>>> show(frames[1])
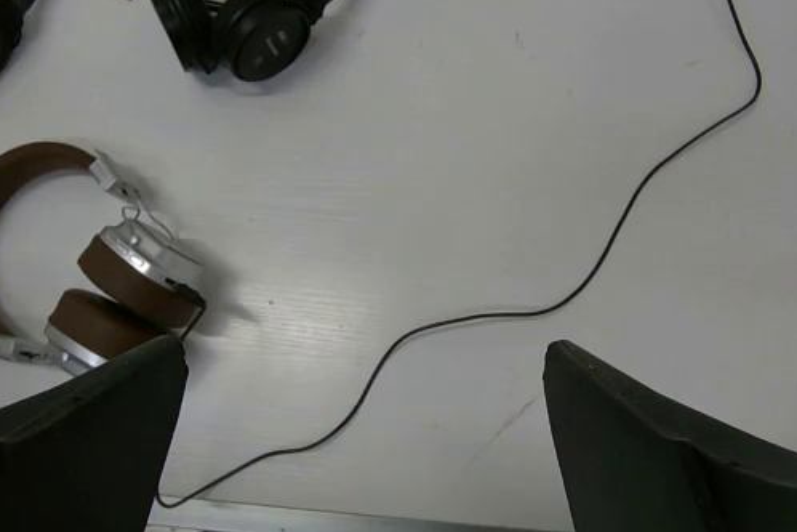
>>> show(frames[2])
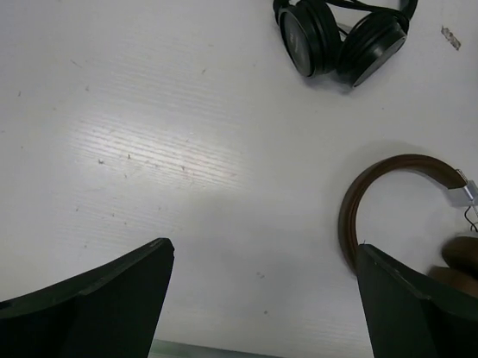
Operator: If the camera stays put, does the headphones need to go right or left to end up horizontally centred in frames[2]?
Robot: Left
